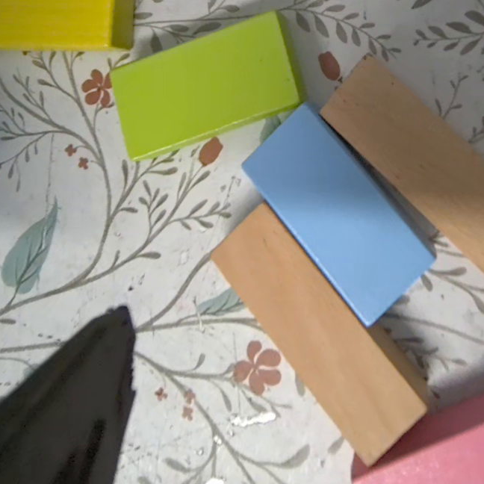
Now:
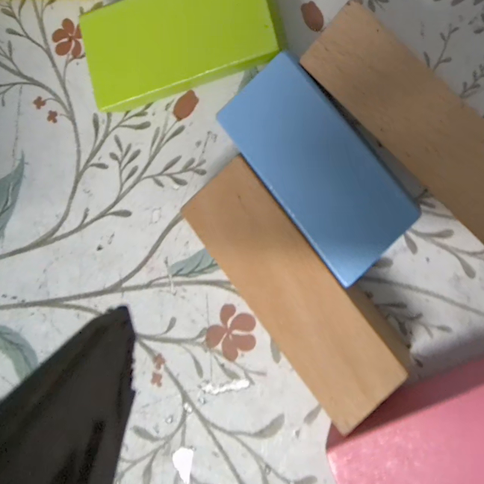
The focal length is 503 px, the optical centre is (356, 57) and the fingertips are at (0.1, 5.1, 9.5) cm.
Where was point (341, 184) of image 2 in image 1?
[361, 226]
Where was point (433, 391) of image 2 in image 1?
[451, 422]
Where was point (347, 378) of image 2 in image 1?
[369, 410]
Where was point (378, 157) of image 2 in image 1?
[394, 201]
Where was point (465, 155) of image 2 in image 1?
[476, 199]
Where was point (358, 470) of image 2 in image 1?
out of view
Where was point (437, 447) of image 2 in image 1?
[455, 476]
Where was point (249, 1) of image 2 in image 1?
[271, 56]
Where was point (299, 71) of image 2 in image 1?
[320, 121]
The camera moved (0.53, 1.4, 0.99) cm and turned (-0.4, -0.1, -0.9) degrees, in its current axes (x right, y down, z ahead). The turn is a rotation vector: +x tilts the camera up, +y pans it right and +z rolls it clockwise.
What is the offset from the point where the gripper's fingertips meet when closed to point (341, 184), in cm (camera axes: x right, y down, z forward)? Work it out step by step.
Match in image 1: (361, 226)
Lens distortion: small
Corrected for the turn = (361, 226) rotated by (0.4, 0.1, 0.9) degrees = (359, 222)
Parallax in y = 222 - 184 = 38 px
Pixels from centre = 222 - 57 = 165 px
Depth = (focal length * move down - pixels from centre * move ahead) / parallax = (503 * 1.4 - 165 * 0.99) / 38 = (704.2 - 163.35) / 38 = 540.85 / 38 = 14.2 cm
Right of the camera ~ -0.4 cm
Down from the camera ~ 3.3 cm
Offset = (right, down, depth) - fingertips = (-0.4, 3.3, 14.2) - (0.1, 5.1, 9.5) = (-0.5, -1.8, 4.7) cm
Is that point where the fingertips would close? no
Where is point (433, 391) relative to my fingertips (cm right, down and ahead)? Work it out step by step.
Match in image 1: (451, 422)
Lens distortion: small, but non-square pixels can throw off triangulation
Depth by eye ~ 14.3 cm
Right of the camera ~ 2.2 cm
Down from the camera ~ 8.9 cm
Offset = (right, down, depth) - fingertips = (2.2, 8.9, 14.3) - (0.1, 5.1, 9.5) = (2.1, 3.8, 4.8) cm
Is that point where the fingertips would close? no
